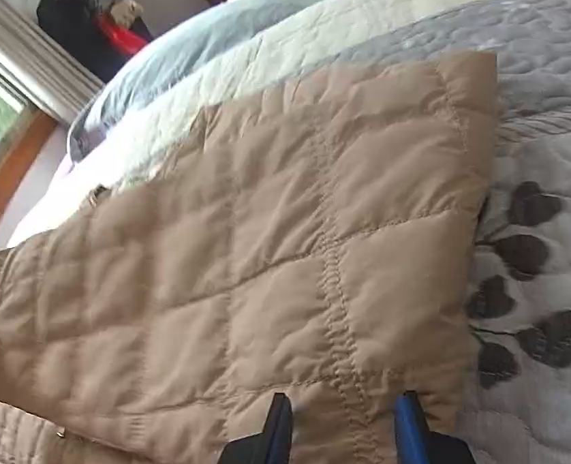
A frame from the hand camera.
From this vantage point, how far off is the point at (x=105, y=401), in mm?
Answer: 191
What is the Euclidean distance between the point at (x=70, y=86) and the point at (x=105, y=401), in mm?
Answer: 2024
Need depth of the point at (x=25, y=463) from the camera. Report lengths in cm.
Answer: 25.1
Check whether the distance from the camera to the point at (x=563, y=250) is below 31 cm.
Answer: Yes
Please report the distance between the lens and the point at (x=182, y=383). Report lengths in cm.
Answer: 17.3
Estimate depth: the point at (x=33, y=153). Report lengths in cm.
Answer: 170.2
